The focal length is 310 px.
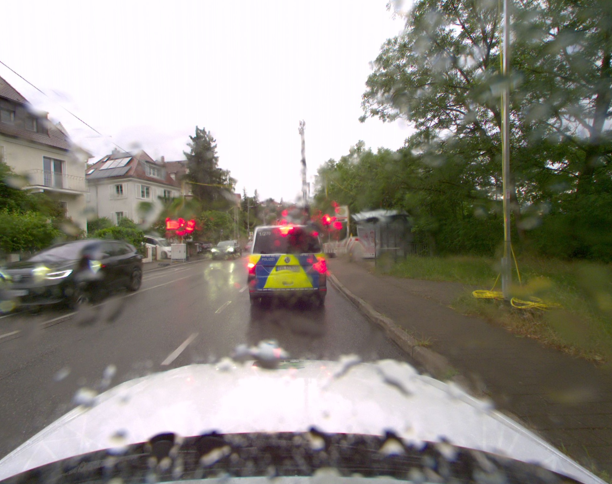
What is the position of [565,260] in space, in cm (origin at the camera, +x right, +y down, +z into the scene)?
(898, 64, 1205)

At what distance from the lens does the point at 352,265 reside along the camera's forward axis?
1703 centimetres

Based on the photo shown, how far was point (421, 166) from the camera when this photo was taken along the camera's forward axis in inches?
536

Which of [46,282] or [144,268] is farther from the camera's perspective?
[144,268]

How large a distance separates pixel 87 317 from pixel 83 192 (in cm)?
2037

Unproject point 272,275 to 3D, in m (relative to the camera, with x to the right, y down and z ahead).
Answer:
(-0.80, 0.74, 7.09)

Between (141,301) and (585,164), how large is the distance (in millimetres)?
16197

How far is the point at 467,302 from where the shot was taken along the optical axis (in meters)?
6.02

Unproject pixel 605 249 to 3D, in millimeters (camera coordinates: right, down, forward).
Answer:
(9618, 242, 11327)

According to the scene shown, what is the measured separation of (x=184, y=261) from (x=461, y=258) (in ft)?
57.1

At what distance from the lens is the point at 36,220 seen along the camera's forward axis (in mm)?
11878

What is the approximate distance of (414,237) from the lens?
75.4 ft

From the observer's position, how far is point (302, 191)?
5844cm

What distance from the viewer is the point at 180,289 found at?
1007 centimetres

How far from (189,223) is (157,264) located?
9147mm

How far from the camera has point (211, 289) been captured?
33.1 feet

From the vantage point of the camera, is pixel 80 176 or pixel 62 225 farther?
pixel 80 176

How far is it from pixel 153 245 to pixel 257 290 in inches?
882

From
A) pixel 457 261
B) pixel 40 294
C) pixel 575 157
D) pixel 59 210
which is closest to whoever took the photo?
pixel 40 294

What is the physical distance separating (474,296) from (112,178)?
1454 inches

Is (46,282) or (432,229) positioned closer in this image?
(46,282)

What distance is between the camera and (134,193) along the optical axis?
108 feet

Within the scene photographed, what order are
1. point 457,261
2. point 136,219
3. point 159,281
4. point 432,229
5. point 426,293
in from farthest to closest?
point 136,219, point 432,229, point 457,261, point 159,281, point 426,293
